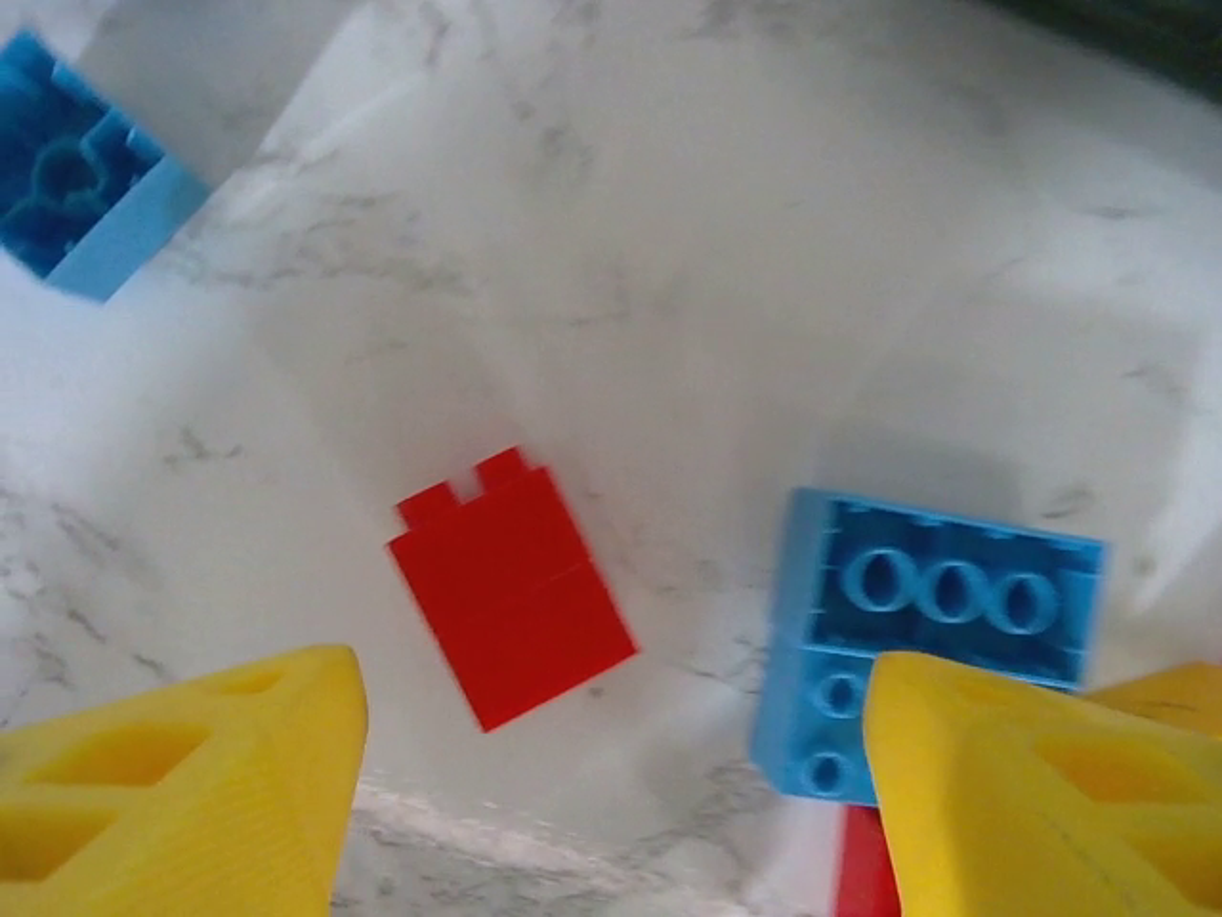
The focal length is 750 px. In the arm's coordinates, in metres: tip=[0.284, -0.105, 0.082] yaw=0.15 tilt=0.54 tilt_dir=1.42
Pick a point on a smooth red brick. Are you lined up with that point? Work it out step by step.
Smooth red brick: pixel (512, 591)
Where the gripper would land: (578, 619)
Gap right in the picture ~ -0.011 m
Gap up in the picture ~ 0.005 m
Picture right, in the arm's axes = (cos(yaw), sin(yaw)) = (cos(0.15), sin(0.15)) = (0.989, 0.149)
Picture up, in the arm's axes = (-sin(yaw), cos(yaw)) = (-0.149, 0.989)
Move = gap right * picture right + gap up * picture up = -0.011 * (0.989, 0.149) + 0.005 * (-0.149, 0.989) = (-0.012, 0.003) m
Target = tip + move = (0.284, -0.105) + (-0.012, 0.003) = (0.272, -0.102) m
Distance to move = sqrt((-0.012)**2 + 0.003**2) = 0.012 m
Lined up (within 0.02 m)? 0.012 < 0.02, so yes
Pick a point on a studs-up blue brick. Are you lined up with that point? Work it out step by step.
Studs-up blue brick: pixel (936, 633)
Where the gripper would land: (578, 619)
Gap right in the picture ~ 0.077 m
Gap up in the picture ~ -0.008 m
Picture right, in the arm's axes = (cos(yaw), sin(yaw)) = (cos(0.15), sin(0.15)) = (0.989, 0.149)
Picture up, in the arm's axes = (-sin(yaw), cos(yaw)) = (-0.149, 0.989)
Move = gap right * picture right + gap up * picture up = 0.077 * (0.989, 0.149) + (-0.008) * (-0.149, 0.989) = (0.077, 0.004) m
Target = tip + move = (0.284, -0.105) + (0.077, 0.004) = (0.361, -0.101) m
Distance to move = sqrt(0.077**2 + 0.004**2) = 0.077 m
Lined up (within 0.02 m)? 0.077 >= 0.02, so no
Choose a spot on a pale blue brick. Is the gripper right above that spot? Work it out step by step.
Pale blue brick: pixel (77, 182)
Where the gripper would land: (578, 619)
Gap right in the picture ~ -0.092 m
Gap up in the picture ~ 0.079 m
Picture right, in the arm's axes = (cos(yaw), sin(yaw)) = (cos(0.15), sin(0.15)) = (0.989, 0.149)
Picture up, in the arm's axes = (-sin(yaw), cos(yaw)) = (-0.149, 0.989)
Move = gap right * picture right + gap up * picture up = -0.092 * (0.989, 0.149) + 0.079 * (-0.149, 0.989) = (-0.103, 0.064) m
Target = tip + move = (0.284, -0.105) + (-0.103, 0.064) = (0.181, -0.041) m
Distance to move = sqrt((-0.103)**2 + 0.064**2) = 0.121 m
Lined up (within 0.02 m)? 0.121 >= 0.02, so no
